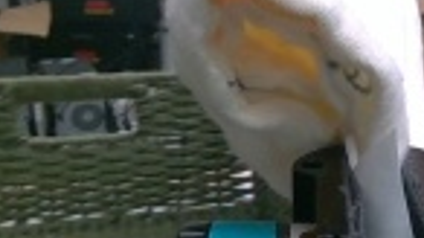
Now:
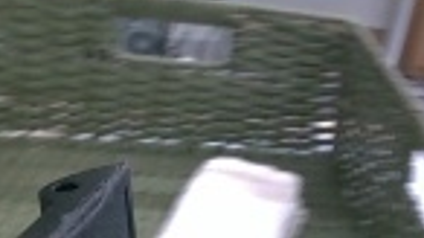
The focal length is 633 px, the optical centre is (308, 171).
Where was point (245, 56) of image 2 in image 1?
[153, 122]
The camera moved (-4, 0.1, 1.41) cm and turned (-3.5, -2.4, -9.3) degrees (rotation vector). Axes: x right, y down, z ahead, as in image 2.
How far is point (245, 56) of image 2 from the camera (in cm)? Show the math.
Same point in image 1: (153, 122)
Lens distortion: small
Corrected for the turn = (153, 122) rotated by (3.5, 2.4, 9.3) degrees = (193, 61)
Shift in x = 193 - 245 = -52 px
Pixels from centre = 193 - 308 = -115 px
Depth = (focal length * move right - pixels from centre * move ahead) / shift = (633 * (-4) - (-115) * 1.41) / (-52) = (-2532 - (-162.15)) / (-52) = -2369.85 / (-52) = 45.6 cm
